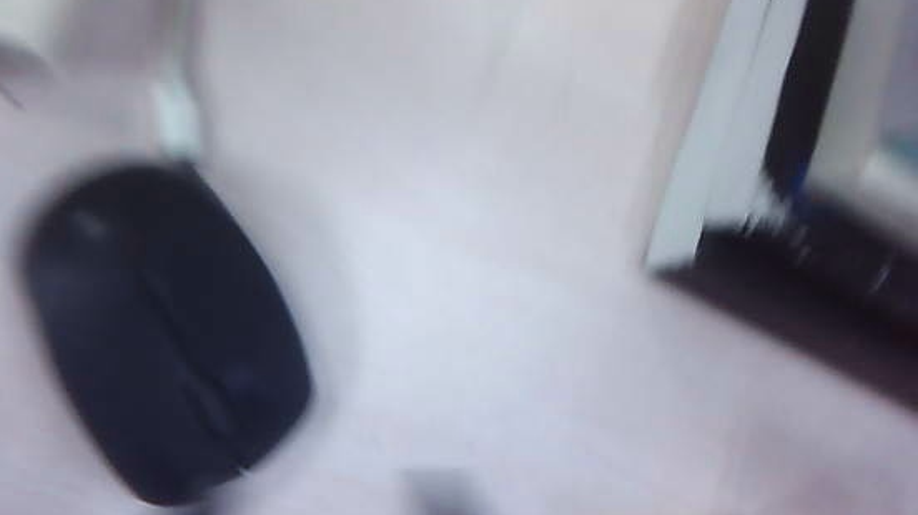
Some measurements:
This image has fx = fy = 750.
How far left or right of the fingertips is the black mouse? Answer in a sentence.

The TCP must translate sideways to align with the black mouse, by 52mm to the left.

Compute the distance along the gripper's forward axis from the finger tips to the black mouse. Answer in a sentence.

Only counting the approach direction, the black mouse is forward of the fingertip plane by 91mm.

